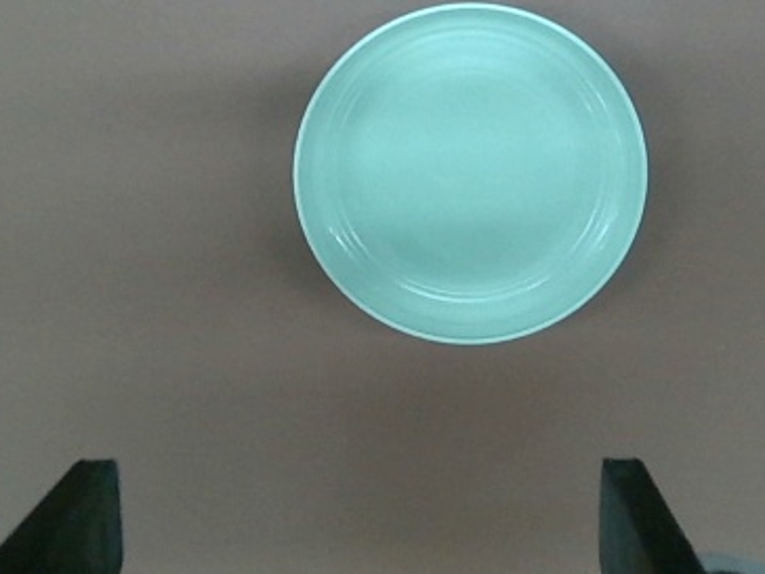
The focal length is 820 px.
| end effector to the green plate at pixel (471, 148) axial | 0.32 meters |
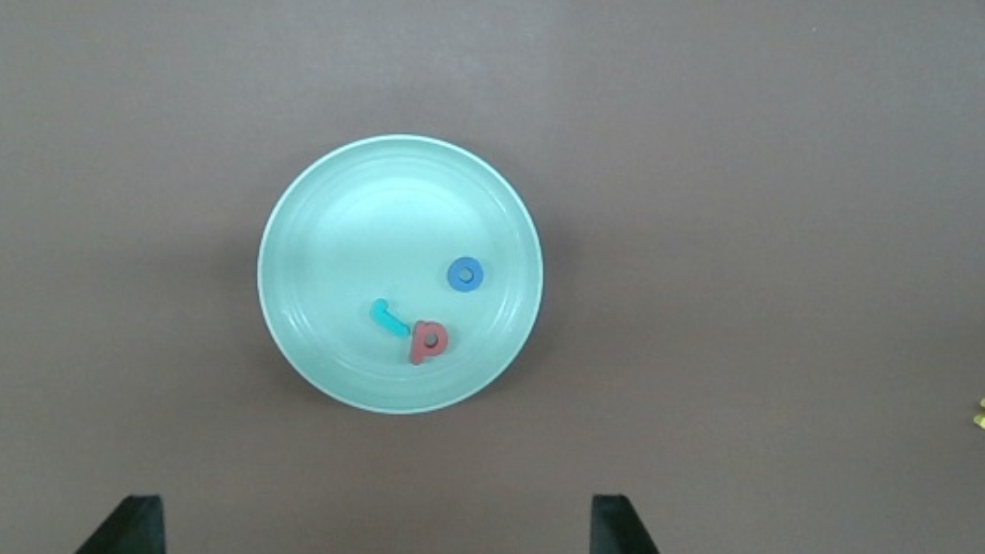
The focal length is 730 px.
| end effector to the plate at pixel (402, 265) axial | 0.36 meters |
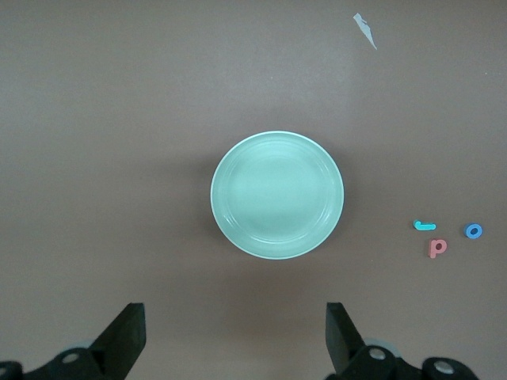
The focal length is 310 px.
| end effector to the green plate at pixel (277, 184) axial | 0.32 meters |
